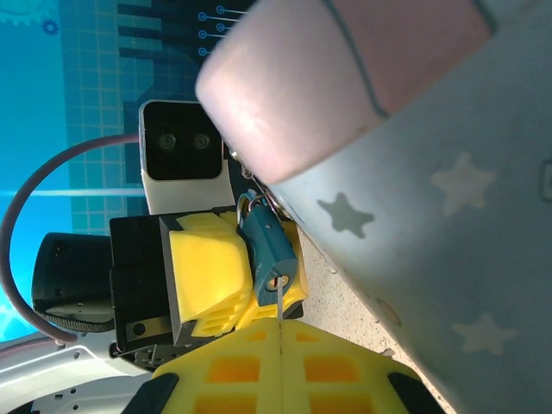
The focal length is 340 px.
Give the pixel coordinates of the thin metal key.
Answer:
[279, 304]

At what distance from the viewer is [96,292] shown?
0.221m

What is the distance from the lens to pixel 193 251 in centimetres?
12.0

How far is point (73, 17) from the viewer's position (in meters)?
0.670

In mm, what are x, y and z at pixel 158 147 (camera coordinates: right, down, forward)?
(-64, -33, 180)

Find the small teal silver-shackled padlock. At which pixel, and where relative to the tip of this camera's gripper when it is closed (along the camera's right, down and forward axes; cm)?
(269, 246), offset (-0.4, -2.3, 2.1)

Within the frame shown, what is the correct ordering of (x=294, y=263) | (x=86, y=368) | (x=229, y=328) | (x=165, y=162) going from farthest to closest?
(x=86, y=368), (x=165, y=162), (x=229, y=328), (x=294, y=263)

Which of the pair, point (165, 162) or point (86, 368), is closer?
point (165, 162)

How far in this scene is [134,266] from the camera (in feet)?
0.556

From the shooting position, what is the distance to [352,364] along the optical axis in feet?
0.223

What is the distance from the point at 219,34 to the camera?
29.23 inches

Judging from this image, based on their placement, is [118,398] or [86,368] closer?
[86,368]

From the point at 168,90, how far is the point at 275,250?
715mm

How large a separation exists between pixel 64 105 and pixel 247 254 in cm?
74.4

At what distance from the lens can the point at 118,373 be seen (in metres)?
0.300

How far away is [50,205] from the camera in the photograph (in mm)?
696

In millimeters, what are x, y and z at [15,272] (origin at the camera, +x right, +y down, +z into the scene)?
(-542, 130, 692)

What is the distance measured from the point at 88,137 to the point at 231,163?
0.638 metres

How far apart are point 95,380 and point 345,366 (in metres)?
0.441
